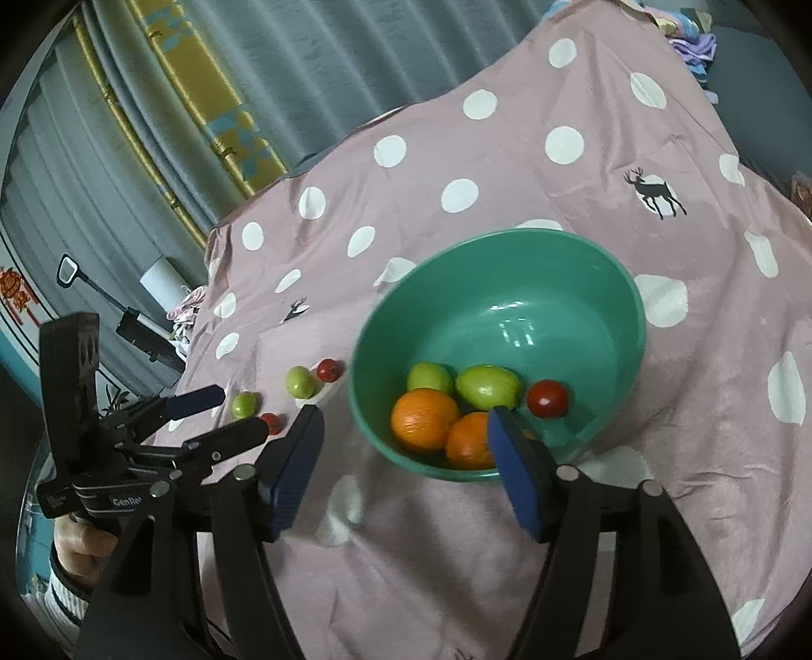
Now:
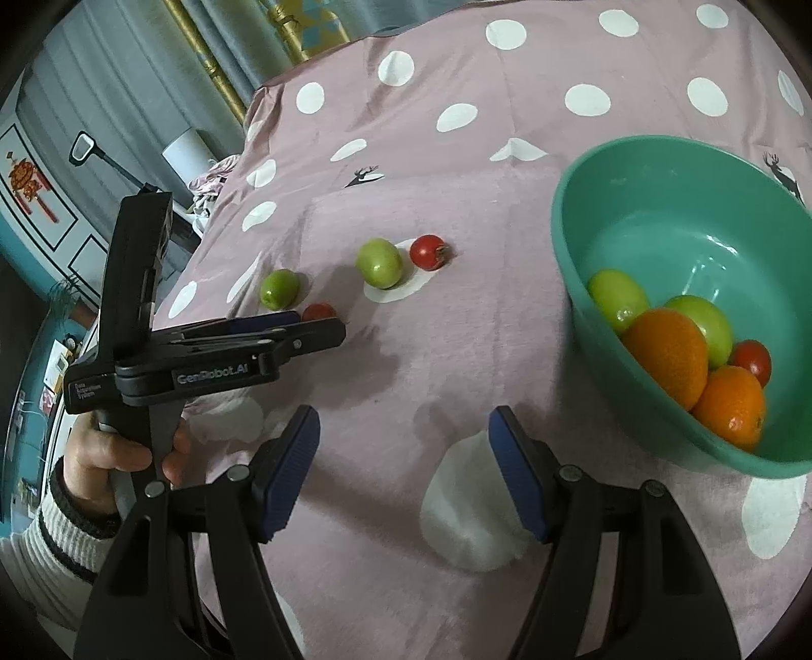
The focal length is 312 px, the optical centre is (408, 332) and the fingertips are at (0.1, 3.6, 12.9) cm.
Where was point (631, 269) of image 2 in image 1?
[444, 354]
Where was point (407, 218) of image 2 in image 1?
[316, 345]
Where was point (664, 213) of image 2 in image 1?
[480, 298]
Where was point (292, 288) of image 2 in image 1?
[252, 403]
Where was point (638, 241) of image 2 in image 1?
[459, 327]
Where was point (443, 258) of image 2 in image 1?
[336, 373]
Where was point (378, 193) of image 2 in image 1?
[299, 327]
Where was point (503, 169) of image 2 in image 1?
[373, 296]
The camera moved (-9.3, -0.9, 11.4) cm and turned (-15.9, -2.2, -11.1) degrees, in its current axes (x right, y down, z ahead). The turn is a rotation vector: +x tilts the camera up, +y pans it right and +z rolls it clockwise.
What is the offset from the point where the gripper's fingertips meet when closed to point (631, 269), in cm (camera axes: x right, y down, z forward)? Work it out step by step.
Match in image 1: (444, 354)
Lens distortion: too large to triangulate
Depth by eye ≈ 16.4 cm
Right of the camera ≈ 14.7 cm
Down from the camera ≈ -4.1 cm
From the fingertips = (right, down, depth) - fingertips = (14.7, -4.1, 16.4) - (0.1, 3.6, 12.9) = (14.6, -7.7, 3.5) cm
Between the fingers? no
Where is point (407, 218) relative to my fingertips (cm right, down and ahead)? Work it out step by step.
Match in image 1: (316, 345)
Lens distortion: small
With the camera's turn undone = (316, 345) rotated by (15.9, 2.2, 11.1) degrees = (334, 240)
Shift in x = 334 - 407 = -73 px
Pixels from centre = 334 - 408 = -74 px
Depth = (focal length · move right - pixels from centre · move ahead) / shift = (312 · (-9.3) - (-74) · 11.4) / (-73) = (-2901.6 - (-843.6)) / (-73) = -2058 / (-73) = 28.2 cm
Right of the camera ≈ -0.1 cm
Down from the camera ≈ -10.8 cm
From the fingertips = (right, down, depth) - fingertips = (-0.1, -10.8, 28.2) - (0.1, 3.6, 12.9) = (-0.2, -14.4, 15.3) cm
Between the fingers? no
